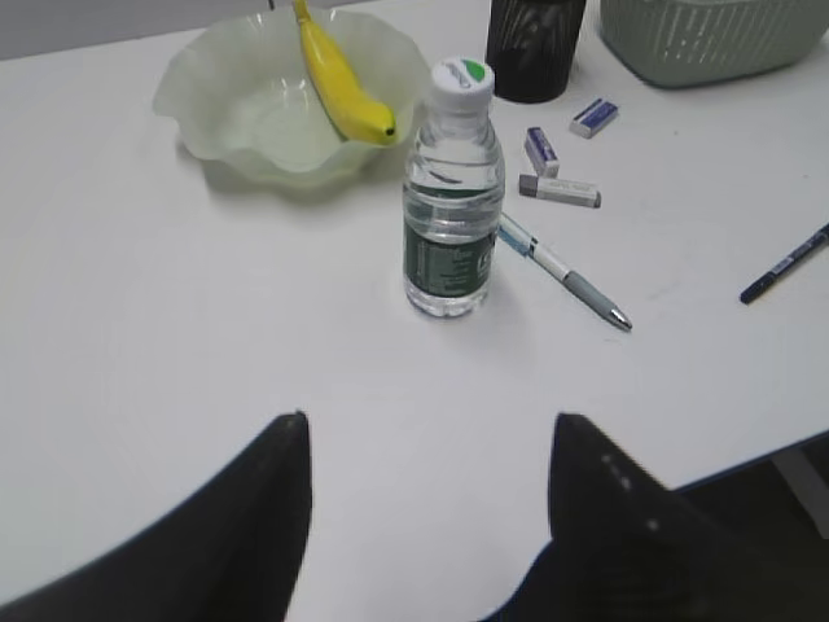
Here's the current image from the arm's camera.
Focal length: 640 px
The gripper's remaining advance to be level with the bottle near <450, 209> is 0.24m.
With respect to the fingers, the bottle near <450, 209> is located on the right.
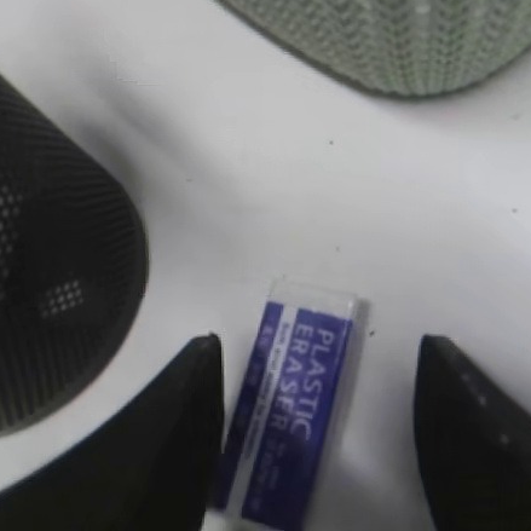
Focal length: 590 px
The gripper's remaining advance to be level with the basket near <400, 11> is 0.01m.
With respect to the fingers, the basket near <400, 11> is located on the right.
